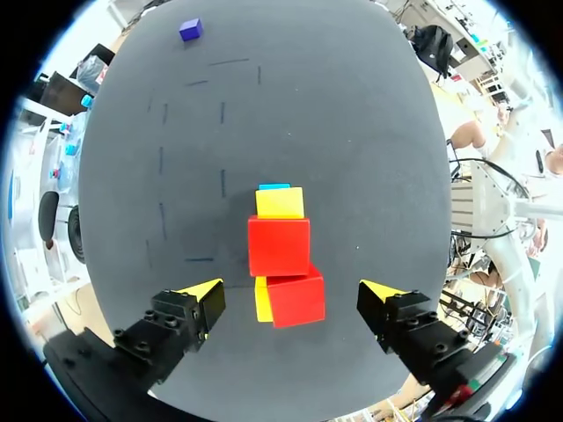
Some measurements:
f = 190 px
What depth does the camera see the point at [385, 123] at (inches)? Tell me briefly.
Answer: Somewhere near 8.7 in.
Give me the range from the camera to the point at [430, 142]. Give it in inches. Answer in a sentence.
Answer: That's 9.2 in.
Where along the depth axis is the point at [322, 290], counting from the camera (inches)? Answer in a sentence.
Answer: It's 3.7 in away.
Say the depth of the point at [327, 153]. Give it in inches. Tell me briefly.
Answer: About 8.3 in from the camera.
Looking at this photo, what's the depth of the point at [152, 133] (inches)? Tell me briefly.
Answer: Depth: 7.0 in.
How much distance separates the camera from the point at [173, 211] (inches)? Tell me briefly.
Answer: 7.5 in from the camera.
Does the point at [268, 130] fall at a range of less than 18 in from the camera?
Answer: yep
